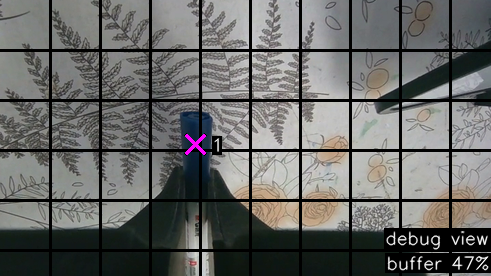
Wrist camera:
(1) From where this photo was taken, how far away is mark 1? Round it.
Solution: 4 inches.
